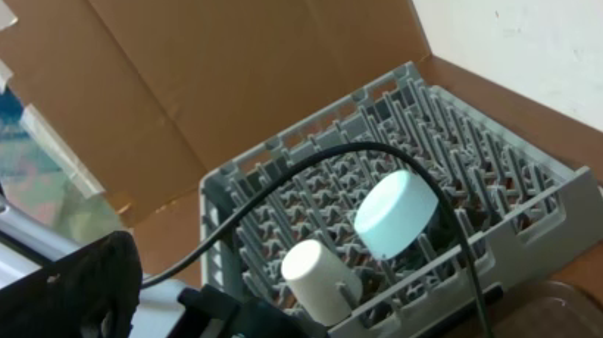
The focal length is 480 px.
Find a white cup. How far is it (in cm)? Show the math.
Location: (316, 271)
Opposite edges: (299, 301), (341, 262)
Apparent size = sqrt((341 - 299)^2 + (301 - 262)^2) = 57 px
True size ≈ 6.4 cm
Depth = focal length * true size / apparent size = 480 * 6.4 / 57 = 53.9 cm
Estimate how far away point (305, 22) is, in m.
1.048
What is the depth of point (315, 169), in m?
0.911
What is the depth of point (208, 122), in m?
1.045
